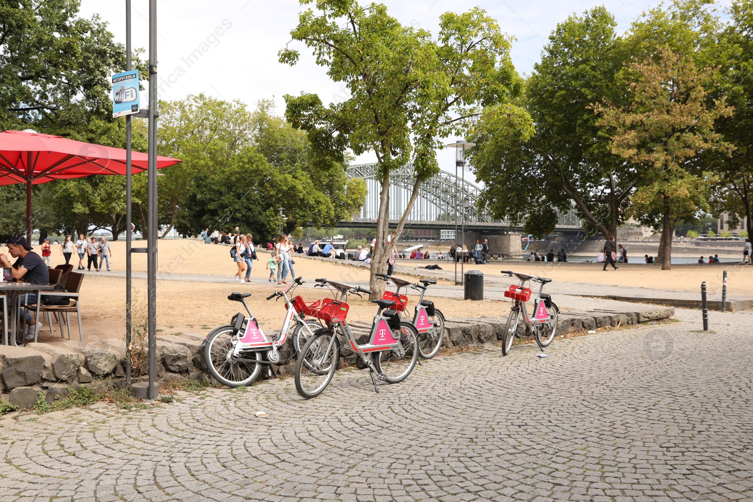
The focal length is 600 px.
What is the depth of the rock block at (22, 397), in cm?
495.3
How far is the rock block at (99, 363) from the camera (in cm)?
543.4
